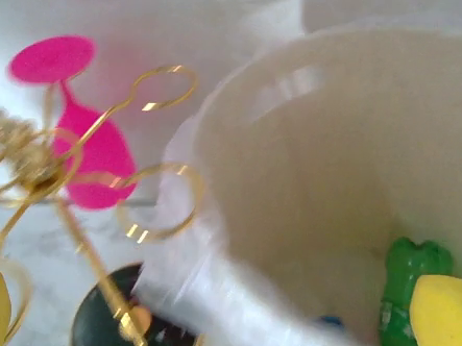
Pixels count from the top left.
Query: Locate the green bottle at pixel 400,285 first; is the bin at pixel 323,154 on its left or right side in the image? Answer in JSON.
Result: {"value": "left"}
Query: Would the gripper fingertips overshoot the bin at pixel 323,154 given a forward move of 700 millimetres? Answer in JSON.
Result: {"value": true}
